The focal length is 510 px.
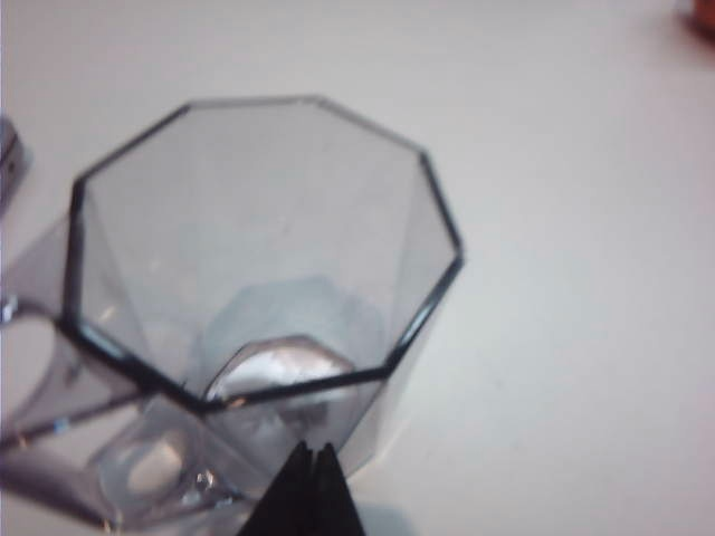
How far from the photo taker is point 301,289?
0.803 feet

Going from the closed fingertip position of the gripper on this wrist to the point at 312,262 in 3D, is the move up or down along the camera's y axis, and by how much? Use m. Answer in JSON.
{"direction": "up", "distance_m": 0.039}

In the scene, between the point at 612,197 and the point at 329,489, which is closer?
the point at 329,489

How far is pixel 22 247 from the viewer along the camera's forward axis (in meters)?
0.217

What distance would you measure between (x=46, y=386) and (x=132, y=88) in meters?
0.177

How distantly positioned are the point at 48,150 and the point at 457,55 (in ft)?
0.806

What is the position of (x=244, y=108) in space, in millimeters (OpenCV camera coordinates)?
(-67, -88, 284)

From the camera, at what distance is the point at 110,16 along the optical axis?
0.328 m

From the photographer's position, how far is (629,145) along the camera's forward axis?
0.293 m

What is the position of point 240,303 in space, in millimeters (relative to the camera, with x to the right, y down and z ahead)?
(-58, 17, 240)

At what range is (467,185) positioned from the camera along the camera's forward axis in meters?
0.263

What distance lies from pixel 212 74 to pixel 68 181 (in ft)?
0.349

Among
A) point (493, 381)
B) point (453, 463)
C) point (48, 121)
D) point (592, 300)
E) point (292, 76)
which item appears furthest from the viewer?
point (292, 76)

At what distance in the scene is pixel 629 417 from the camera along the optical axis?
19.5 centimetres

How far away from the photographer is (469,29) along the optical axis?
355 mm

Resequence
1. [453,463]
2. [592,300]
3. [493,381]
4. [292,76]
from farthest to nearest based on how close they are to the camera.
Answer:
[292,76] > [592,300] > [493,381] > [453,463]

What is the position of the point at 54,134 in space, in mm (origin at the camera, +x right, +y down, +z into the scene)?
(-157, -67, 259)

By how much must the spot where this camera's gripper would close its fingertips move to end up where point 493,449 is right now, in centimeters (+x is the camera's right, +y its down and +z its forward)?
(5.5, 2.9, 8.8)

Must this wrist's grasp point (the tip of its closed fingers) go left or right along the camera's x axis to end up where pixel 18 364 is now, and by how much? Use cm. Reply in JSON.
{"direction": "left", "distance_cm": 11.8}

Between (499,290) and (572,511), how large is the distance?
90 millimetres

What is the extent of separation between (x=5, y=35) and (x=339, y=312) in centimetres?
27.4

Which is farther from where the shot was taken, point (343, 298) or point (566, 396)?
point (343, 298)

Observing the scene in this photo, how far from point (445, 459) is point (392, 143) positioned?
168mm

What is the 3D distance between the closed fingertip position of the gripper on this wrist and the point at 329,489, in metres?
0.013

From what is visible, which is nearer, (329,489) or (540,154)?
(329,489)

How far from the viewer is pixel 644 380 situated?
8.05 inches

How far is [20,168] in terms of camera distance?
238mm
